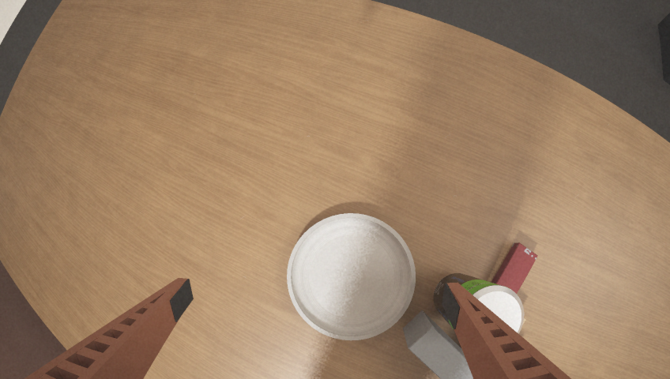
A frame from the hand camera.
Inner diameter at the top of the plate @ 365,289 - 13.1 cm
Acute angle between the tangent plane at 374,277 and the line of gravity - 90 degrees
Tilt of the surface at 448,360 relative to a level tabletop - 0 degrees
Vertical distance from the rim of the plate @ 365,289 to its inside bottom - 1.3 cm
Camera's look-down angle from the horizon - 77 degrees
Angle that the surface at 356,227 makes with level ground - 25 degrees
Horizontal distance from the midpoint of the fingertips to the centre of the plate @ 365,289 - 1.8 cm
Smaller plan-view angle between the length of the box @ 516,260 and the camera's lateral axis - 56 degrees
